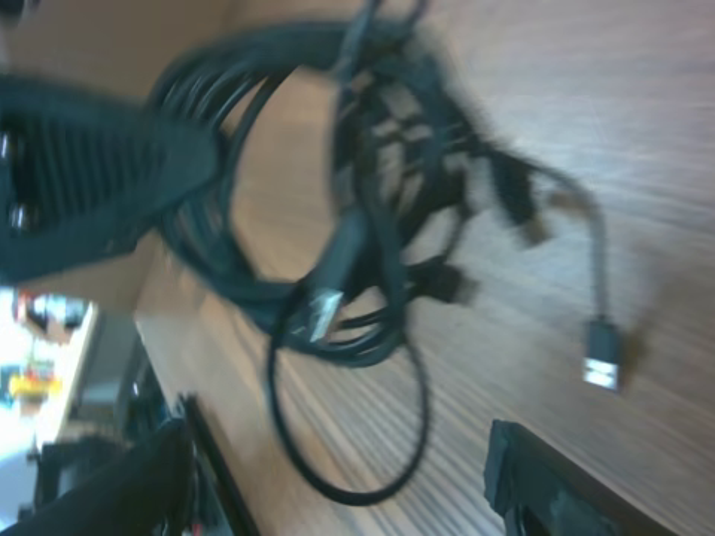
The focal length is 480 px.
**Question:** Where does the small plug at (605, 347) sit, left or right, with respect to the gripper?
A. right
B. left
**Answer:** A. right

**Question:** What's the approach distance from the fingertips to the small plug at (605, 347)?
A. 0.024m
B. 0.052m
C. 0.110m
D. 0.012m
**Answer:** C. 0.110m

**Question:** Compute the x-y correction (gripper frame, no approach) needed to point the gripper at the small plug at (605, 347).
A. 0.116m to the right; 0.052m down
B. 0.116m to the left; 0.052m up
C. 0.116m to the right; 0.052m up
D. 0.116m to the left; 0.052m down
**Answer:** A. 0.116m to the right; 0.052m down

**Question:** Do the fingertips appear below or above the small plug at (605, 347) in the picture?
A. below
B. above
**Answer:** A. below

